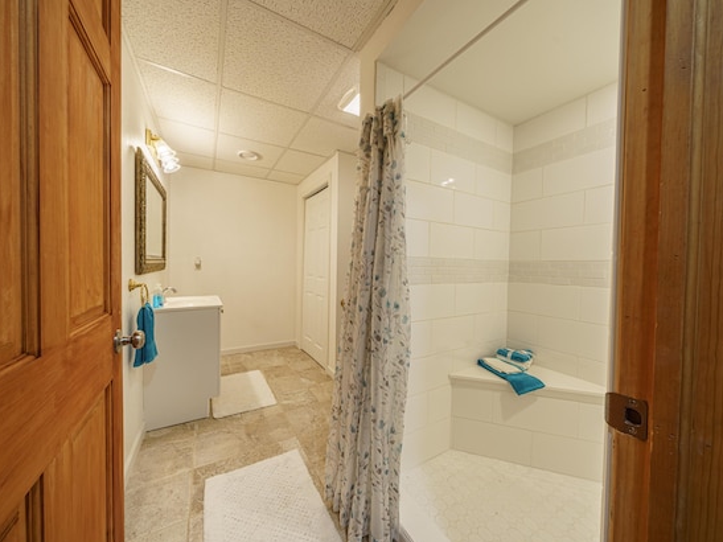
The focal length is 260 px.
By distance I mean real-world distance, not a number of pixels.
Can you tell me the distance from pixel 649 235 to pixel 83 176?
1033mm

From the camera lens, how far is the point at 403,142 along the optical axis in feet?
3.43

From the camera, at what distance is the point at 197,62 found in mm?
1281

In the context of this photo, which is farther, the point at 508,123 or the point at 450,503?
the point at 508,123

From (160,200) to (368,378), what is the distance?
7.01ft

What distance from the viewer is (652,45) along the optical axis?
416 mm

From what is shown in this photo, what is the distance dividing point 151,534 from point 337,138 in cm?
260

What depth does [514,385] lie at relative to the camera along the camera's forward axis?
60.8 inches

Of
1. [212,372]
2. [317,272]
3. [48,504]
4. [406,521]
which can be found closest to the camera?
[48,504]

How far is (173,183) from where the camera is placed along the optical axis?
8.38 ft

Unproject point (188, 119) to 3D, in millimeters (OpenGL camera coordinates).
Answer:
(-1293, 1111, -1777)

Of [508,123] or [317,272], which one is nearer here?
[508,123]

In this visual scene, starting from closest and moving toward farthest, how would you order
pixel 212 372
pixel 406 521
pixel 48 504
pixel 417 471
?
1. pixel 48 504
2. pixel 406 521
3. pixel 417 471
4. pixel 212 372

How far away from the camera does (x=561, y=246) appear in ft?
5.73

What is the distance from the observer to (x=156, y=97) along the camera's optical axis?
1.54m

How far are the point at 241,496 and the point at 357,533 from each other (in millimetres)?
618

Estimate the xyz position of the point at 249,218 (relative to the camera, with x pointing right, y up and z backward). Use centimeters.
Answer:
(-140, 63, -300)

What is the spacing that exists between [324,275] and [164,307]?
4.69 feet

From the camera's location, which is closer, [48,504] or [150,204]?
[48,504]

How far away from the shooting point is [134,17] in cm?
104

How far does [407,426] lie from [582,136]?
198 centimetres

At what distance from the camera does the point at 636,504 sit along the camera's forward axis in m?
0.42

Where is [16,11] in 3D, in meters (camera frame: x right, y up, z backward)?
(-0.48, 0.36, -0.31)
